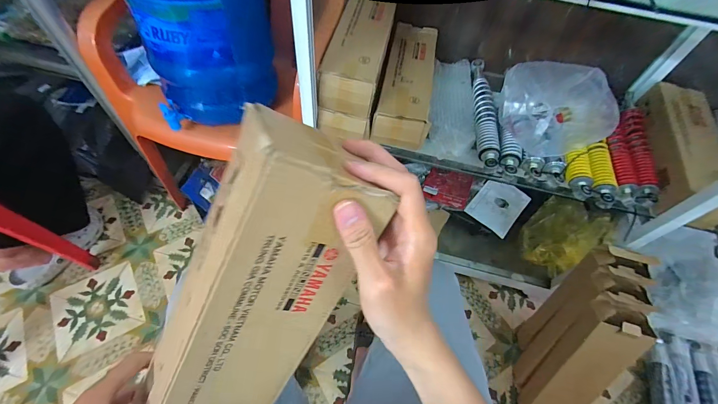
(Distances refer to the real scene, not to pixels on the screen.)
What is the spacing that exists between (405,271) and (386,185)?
0.062m

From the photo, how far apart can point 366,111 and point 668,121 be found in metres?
0.644

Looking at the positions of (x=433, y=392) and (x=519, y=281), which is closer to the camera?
(x=433, y=392)

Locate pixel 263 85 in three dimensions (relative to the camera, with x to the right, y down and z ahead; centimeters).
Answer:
(-21.9, -26.8, 74.9)

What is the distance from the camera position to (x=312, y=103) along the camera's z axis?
583 millimetres

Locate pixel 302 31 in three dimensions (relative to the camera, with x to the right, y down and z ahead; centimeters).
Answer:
(-8.3, -25.2, 48.1)

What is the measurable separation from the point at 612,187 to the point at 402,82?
1.501 ft

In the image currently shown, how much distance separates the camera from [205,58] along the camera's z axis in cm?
63.3

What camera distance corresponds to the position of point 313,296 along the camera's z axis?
267mm

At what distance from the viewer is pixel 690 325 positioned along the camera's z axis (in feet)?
3.002

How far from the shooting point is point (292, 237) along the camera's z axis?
0.745ft

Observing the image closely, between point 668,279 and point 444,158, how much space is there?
793 mm

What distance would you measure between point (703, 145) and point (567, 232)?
36.5 cm

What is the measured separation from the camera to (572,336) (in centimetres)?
73.5

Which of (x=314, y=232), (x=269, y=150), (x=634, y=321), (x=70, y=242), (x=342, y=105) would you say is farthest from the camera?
(x=70, y=242)

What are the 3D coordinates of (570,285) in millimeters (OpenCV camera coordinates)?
(507, 200, 781)

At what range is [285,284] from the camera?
248mm

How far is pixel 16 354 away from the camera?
0.825m

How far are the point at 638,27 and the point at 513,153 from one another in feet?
1.274

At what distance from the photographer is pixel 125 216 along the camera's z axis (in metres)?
1.032

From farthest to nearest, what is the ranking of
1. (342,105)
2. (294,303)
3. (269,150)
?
(342,105) → (294,303) → (269,150)

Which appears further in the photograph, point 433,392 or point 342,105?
point 342,105
